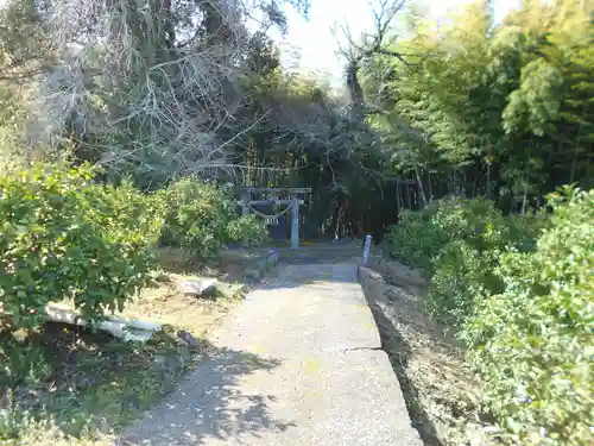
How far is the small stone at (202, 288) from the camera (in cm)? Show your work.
Endpoints: (182, 287), (217, 287)
Physical size ≈ 38.2 cm
Size in pixels = 217 - 182 = 35 px
Focal length ≈ 520 px
Distance from the camera = focal length * physical size / size in pixels = 520 * 38.2 / 35 = 567.5 cm
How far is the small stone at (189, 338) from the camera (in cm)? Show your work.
Endpoints: (178, 330), (197, 346)
Physical size ≈ 20.3 cm
Size in pixels = sqrt((197 - 178)^2 + (346 - 330)^2) = 25 px
Distance from the camera = focal length * physical size / size in pixels = 520 * 20.3 / 25 = 422.2 cm
